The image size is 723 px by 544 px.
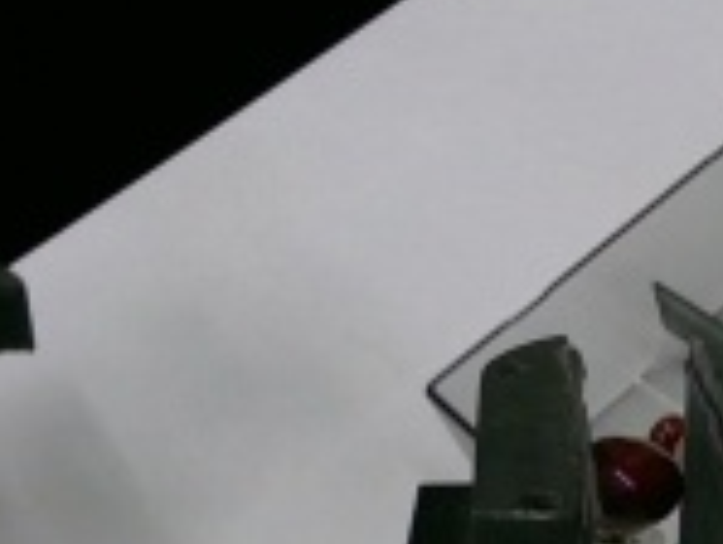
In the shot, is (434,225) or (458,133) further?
(458,133)

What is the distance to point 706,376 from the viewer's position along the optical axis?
9.5 cm

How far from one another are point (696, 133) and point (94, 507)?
0.209 metres

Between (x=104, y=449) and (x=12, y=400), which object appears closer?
(x=104, y=449)

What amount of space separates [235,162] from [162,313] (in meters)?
0.076

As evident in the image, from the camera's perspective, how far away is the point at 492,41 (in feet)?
1.317

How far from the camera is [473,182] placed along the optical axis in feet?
1.133

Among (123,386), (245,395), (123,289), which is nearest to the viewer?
(245,395)

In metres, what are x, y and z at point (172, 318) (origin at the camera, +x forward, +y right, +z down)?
(0.362, -0.061, 0.016)

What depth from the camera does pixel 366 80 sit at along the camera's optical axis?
0.421m

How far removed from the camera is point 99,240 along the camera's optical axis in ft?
1.366

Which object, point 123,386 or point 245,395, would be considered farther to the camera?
point 123,386

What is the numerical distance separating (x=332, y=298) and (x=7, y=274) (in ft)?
0.310

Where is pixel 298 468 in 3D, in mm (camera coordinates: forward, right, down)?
(288, -16, 53)

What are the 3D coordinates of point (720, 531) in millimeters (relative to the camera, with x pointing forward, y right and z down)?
(84, 30, 22)

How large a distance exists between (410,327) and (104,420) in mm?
102

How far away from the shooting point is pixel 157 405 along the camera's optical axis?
333 mm

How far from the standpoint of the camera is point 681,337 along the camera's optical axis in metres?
0.251

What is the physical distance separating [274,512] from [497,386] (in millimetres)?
195

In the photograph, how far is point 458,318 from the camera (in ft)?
0.992

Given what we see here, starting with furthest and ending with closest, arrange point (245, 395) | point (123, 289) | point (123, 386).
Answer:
point (123, 289)
point (123, 386)
point (245, 395)

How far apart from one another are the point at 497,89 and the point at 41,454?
193 millimetres

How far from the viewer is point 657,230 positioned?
0.235m
